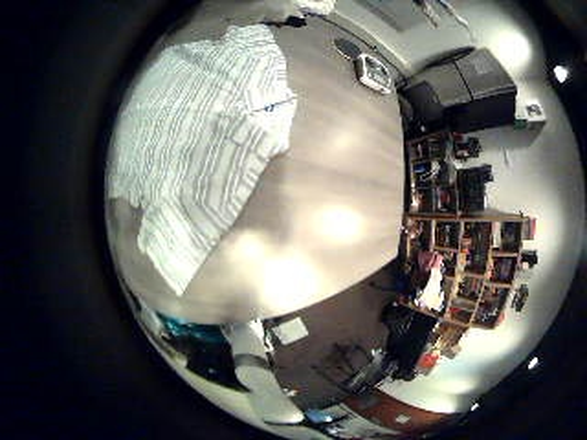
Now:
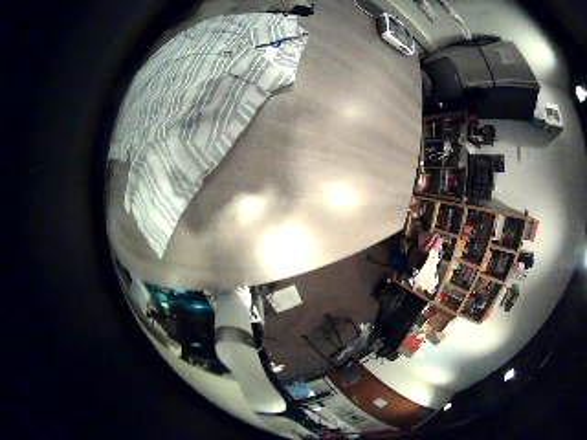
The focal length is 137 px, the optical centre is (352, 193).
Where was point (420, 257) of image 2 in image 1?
[423, 277]
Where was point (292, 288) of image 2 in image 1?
[297, 321]
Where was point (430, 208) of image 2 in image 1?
[426, 227]
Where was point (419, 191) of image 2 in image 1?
[414, 212]
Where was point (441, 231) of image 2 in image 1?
[440, 249]
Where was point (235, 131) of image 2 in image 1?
[243, 195]
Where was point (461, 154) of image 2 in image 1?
[449, 171]
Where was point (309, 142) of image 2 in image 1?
[305, 195]
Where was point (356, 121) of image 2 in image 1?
[344, 169]
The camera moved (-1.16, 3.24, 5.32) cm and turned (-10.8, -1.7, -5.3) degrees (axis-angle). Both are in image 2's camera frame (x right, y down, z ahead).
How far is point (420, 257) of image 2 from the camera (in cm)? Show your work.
In image 1: (423, 277)
Lens distortion: too large to triangulate
Depth ≈ 118.2 cm
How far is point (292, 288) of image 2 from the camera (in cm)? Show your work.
In image 1: (297, 321)
Lens distortion: too large to triangulate
Depth ≈ 100.9 cm
